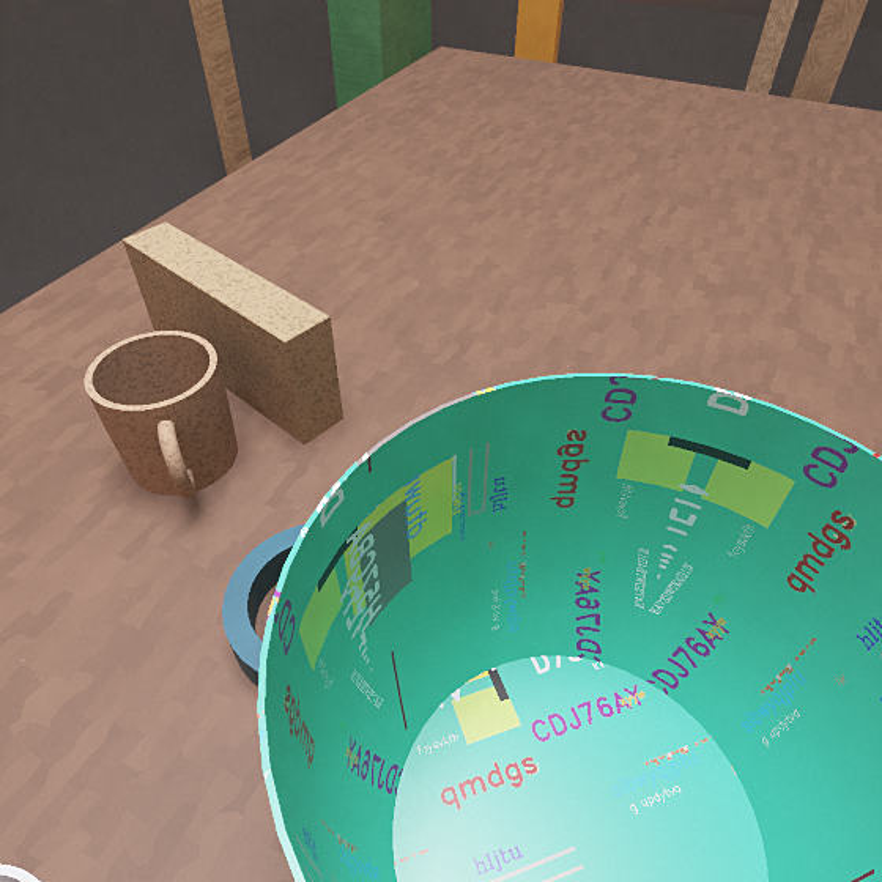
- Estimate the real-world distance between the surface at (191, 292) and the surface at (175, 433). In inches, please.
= 5.1
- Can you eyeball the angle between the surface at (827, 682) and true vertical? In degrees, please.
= 9
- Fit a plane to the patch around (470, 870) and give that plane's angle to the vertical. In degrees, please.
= 90
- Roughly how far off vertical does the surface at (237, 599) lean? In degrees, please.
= 90
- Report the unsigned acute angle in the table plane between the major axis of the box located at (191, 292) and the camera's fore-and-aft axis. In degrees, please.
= 49
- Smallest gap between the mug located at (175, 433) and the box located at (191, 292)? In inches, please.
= 0.9
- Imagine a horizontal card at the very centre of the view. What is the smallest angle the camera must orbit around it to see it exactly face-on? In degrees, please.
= 45
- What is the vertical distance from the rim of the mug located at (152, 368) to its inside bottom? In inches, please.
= 3.1
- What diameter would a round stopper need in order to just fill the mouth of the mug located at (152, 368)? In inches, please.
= 2.8
